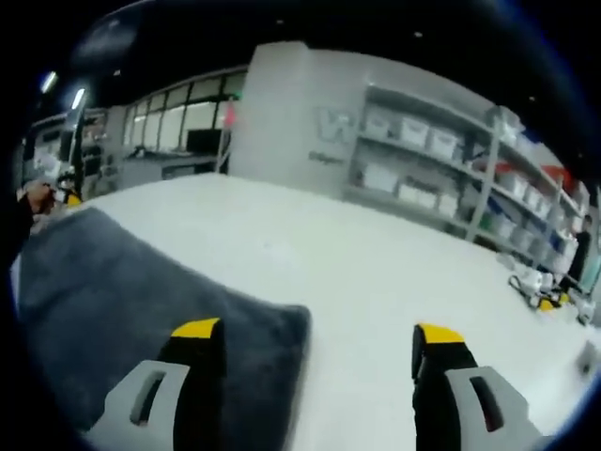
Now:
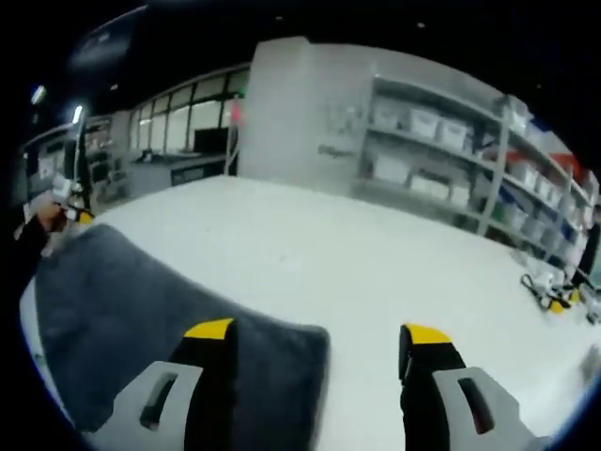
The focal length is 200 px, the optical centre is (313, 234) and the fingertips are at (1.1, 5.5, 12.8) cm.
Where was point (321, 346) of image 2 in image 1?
[302, 325]
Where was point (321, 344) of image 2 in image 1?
[302, 323]
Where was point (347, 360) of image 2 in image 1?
[331, 343]
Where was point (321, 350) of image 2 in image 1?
[302, 329]
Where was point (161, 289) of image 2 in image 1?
[146, 269]
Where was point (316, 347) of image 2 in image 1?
[297, 326]
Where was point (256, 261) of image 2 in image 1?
[243, 247]
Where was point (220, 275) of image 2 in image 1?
[206, 259]
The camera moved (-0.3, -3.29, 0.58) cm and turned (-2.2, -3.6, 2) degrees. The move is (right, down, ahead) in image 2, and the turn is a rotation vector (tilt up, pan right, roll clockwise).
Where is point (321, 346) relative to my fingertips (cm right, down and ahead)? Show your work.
In image 1: (302, 325)
Lens distortion: too large to triangulate
Estimated depth: about 19.9 cm
Right of the camera: about 0.9 cm
Down from the camera: about 12.6 cm
From the fingertips = (right, down, depth) - fingertips = (0.9, 12.6, 19.9) - (1.1, 5.5, 12.8) = (-0.2, 7.1, 7.1) cm
Between the fingers? no
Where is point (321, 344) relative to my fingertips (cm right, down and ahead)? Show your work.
In image 1: (302, 323)
Lens distortion: too large to triangulate
Estimated depth: about 20.2 cm
Right of the camera: about 0.9 cm
Down from the camera: about 12.5 cm
From the fingertips = (right, down, depth) - fingertips = (0.9, 12.5, 20.2) - (1.1, 5.5, 12.8) = (-0.2, 7.0, 7.4) cm
Between the fingers? no
